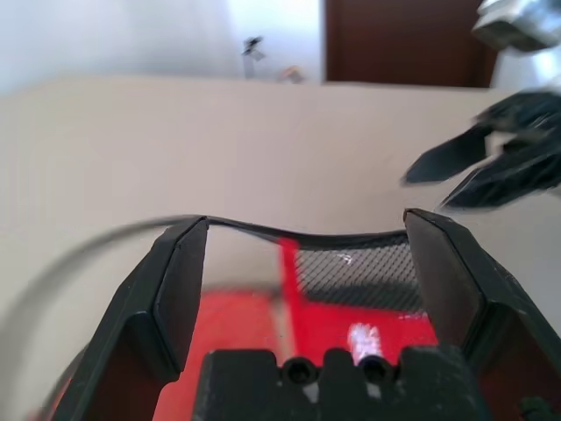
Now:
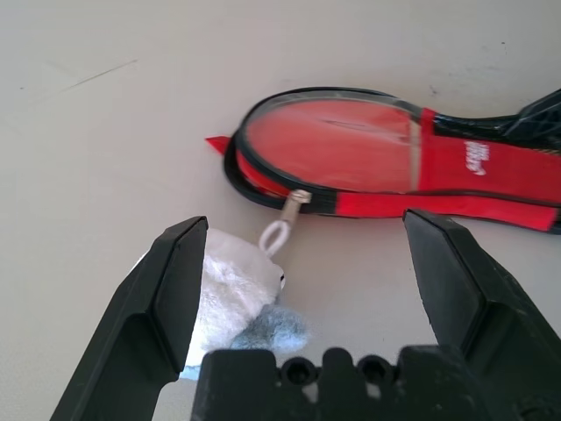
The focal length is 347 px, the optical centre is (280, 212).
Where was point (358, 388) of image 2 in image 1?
on the gripper
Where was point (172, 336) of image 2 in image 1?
on the gripper
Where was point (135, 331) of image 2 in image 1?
on the gripper
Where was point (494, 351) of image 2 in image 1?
on the gripper
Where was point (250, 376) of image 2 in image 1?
on the gripper
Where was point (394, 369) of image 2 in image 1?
on the gripper
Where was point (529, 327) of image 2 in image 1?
on the gripper
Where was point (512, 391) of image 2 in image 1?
on the gripper
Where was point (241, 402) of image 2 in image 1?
on the gripper
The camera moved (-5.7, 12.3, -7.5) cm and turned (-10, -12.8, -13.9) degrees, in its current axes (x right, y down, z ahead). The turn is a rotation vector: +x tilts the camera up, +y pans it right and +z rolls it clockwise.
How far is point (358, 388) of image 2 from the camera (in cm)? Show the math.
Same point in image 1: it moves with the camera, so can't triangulate
Depth by eye ≈ 5.7 cm
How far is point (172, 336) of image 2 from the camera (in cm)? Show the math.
Same point in image 1: it moves with the camera, so can't triangulate
Depth by eye ≈ 8.6 cm
